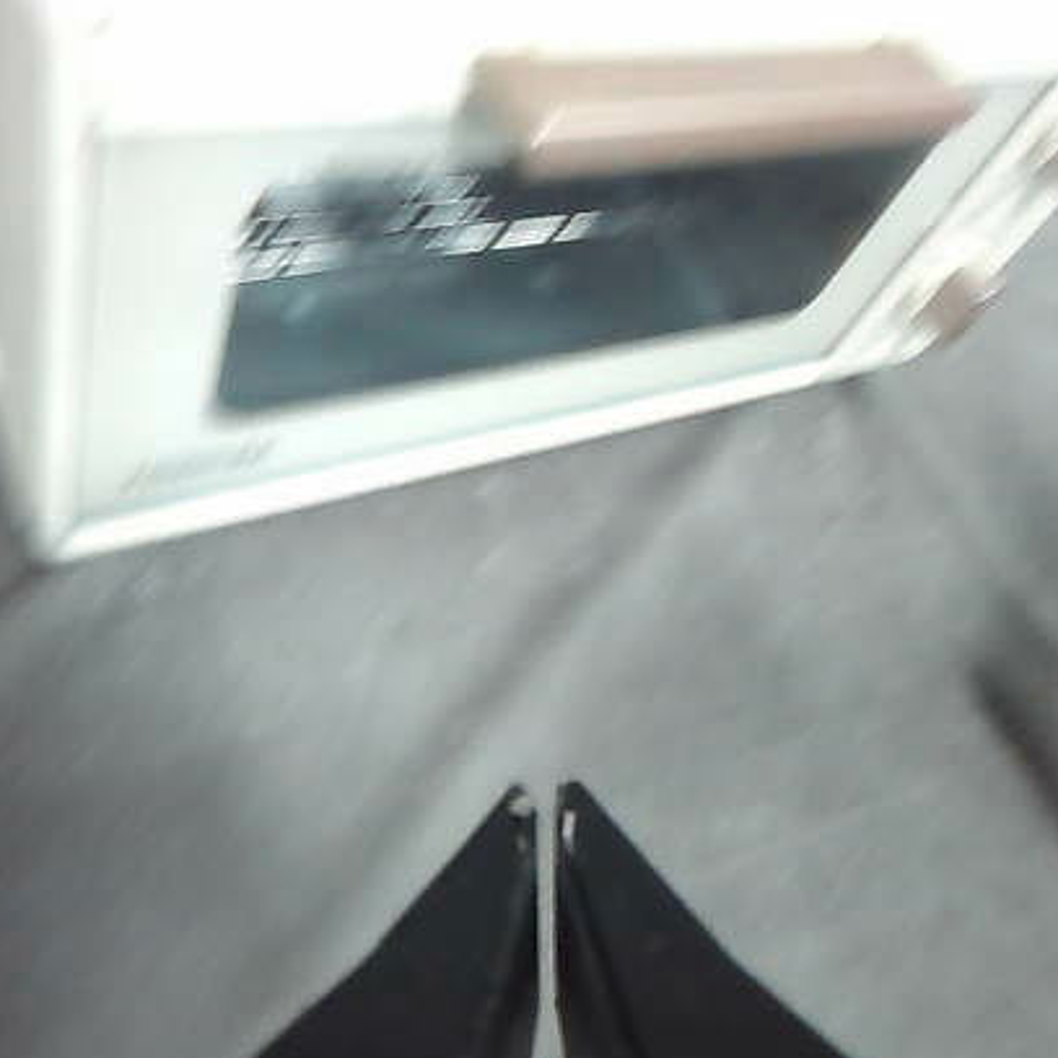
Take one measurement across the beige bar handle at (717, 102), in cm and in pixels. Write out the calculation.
Actual size ~ 2.3 cm
Opposite edges: (716, 56), (720, 162)
Size in pixels = sqrt((720 - 716)**2 + (162 - 56)**2) = 106 px
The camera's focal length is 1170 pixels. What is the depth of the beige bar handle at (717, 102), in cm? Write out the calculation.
Depth = focal length * actual size / size in pixels = 1170 * 2.3 / 106 = 25.4 cm
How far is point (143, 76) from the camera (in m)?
0.210
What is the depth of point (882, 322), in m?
0.471
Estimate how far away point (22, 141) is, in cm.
23.0
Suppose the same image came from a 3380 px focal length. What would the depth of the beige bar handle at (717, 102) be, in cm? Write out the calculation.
Depth = focal length * actual size / size in pixels = 3380 * 2.3 / 106 = 73.3 cm
